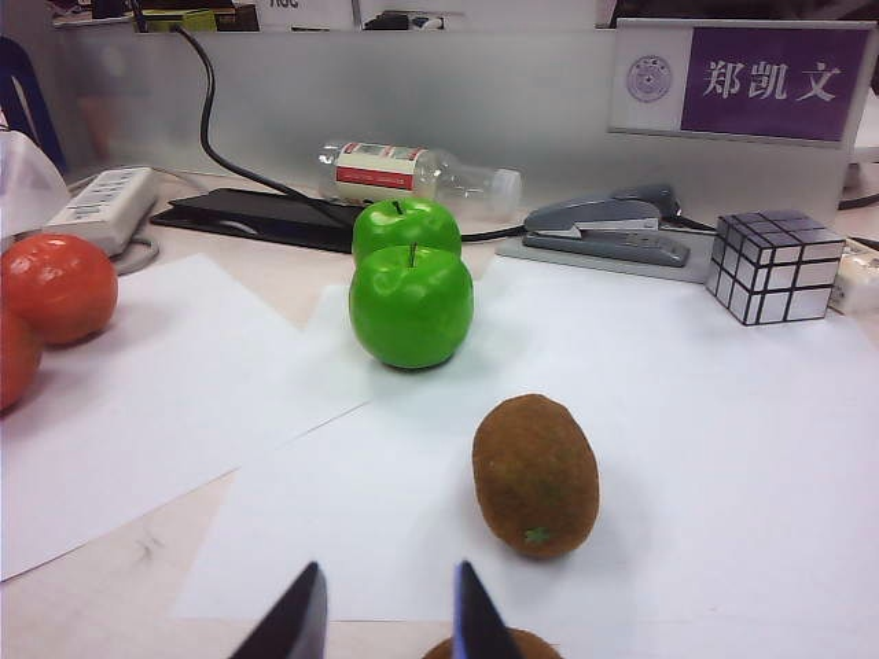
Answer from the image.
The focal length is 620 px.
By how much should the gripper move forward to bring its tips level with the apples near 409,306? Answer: 253 mm.
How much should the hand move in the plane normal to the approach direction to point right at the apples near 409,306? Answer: 18 mm to the left, 97 mm down.
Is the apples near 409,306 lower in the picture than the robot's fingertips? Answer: No.
